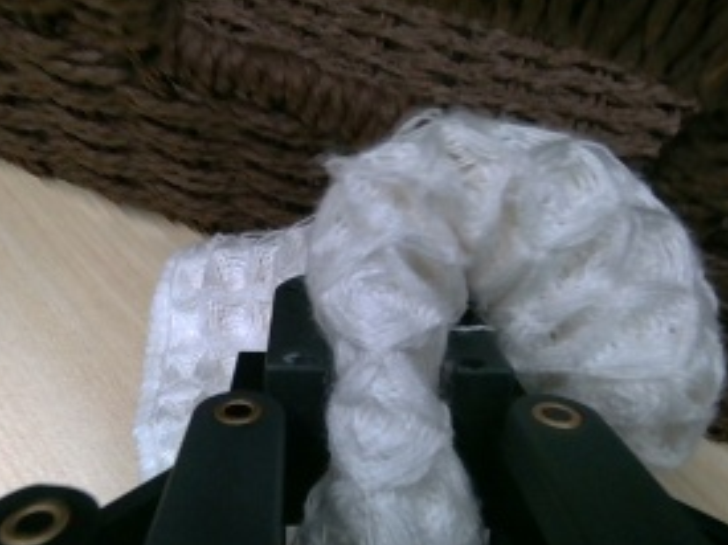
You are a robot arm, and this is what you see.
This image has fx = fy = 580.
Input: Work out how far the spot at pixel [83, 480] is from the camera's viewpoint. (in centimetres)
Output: About 12.6cm.
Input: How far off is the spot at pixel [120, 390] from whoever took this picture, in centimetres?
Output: 13.6cm from the camera.
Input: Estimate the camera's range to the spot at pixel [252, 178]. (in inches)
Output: About 5.0in from the camera.
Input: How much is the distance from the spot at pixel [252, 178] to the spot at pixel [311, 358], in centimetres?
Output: Roughly 6.1cm in a straight line.
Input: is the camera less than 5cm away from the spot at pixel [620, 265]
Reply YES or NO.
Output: NO
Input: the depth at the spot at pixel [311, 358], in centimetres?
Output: About 7.8cm from the camera.
